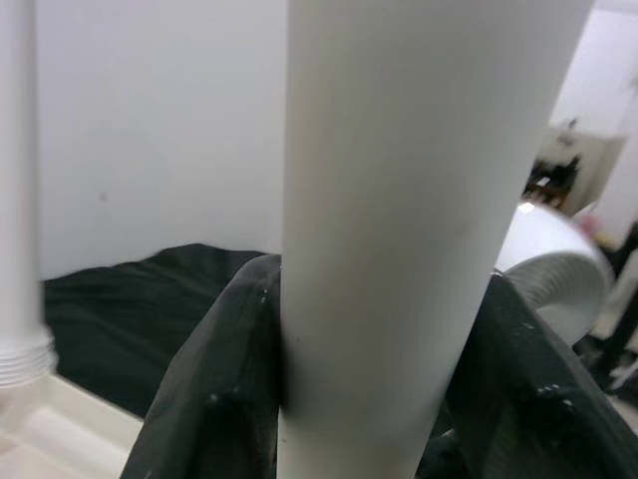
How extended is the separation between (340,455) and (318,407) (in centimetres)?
1.2

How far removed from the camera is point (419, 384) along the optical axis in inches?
2.55

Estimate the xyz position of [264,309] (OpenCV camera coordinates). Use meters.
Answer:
(-0.009, 0.011, 0.067)

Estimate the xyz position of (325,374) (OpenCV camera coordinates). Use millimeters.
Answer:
(1, 21, 64)

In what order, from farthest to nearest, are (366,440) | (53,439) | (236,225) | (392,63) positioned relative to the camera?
1. (236,225)
2. (53,439)
3. (366,440)
4. (392,63)

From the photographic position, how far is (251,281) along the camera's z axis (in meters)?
0.072

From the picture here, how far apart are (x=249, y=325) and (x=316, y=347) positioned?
11mm

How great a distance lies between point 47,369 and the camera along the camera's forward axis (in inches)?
12.31

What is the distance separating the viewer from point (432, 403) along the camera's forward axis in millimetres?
70

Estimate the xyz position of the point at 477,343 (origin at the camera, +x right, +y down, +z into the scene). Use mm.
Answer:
(25, 17, 65)

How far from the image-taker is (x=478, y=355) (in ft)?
0.210

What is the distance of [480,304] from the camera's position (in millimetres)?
67

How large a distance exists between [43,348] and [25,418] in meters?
0.048

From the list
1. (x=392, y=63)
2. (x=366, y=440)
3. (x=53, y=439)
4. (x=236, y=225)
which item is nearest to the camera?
(x=392, y=63)

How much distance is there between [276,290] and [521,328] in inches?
1.57

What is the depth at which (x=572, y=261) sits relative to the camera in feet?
1.646

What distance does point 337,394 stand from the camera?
0.066 m

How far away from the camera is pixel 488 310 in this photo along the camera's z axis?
0.215 feet

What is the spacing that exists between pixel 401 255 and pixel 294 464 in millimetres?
52

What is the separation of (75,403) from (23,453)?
1.73 inches

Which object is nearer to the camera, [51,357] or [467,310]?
[467,310]

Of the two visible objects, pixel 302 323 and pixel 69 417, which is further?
pixel 69 417
